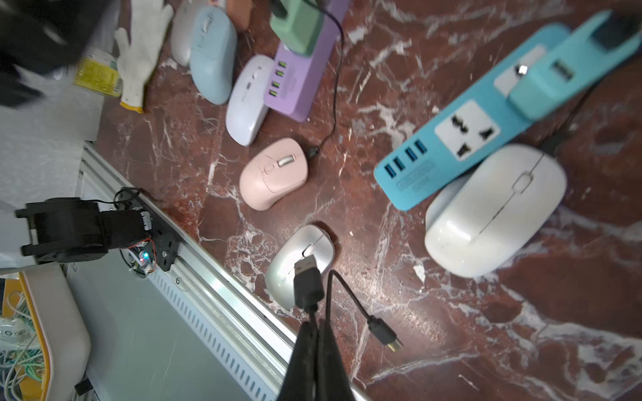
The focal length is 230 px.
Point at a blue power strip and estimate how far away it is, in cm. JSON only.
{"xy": [431, 159], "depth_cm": 19.6}
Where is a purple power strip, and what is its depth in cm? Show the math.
Location: (291, 92)
Opposite edges: (275, 55), (323, 73)
Size in pixels = √((323 - 275)² + (73 - 55)²) = 51 px
Physical size ≈ 5.9 cm
Distance from the camera = focal length · physical size / size in pixels = 230 · 5.9 / 51 = 26.6 cm
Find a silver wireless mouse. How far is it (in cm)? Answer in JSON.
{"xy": [311, 241], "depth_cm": 26.3}
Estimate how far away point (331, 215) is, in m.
0.271
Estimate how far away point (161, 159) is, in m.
0.420
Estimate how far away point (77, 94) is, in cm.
50.7
